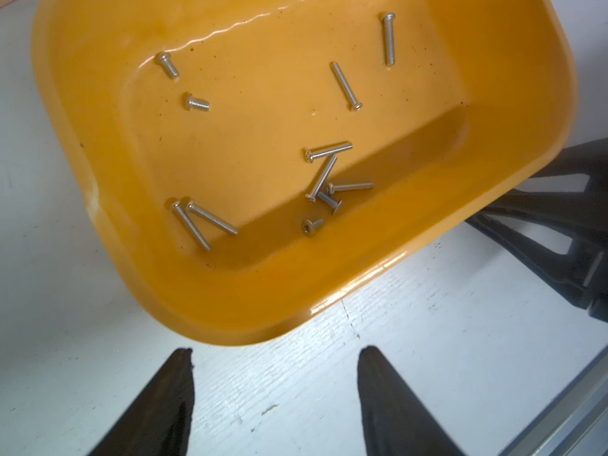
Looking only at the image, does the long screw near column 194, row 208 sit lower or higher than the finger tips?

Higher

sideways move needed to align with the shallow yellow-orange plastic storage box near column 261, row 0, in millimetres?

11 mm left

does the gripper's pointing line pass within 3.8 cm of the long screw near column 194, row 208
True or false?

False

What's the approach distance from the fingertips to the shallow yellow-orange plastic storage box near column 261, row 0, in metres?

0.158 m

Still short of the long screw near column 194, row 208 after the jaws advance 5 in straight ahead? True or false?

False

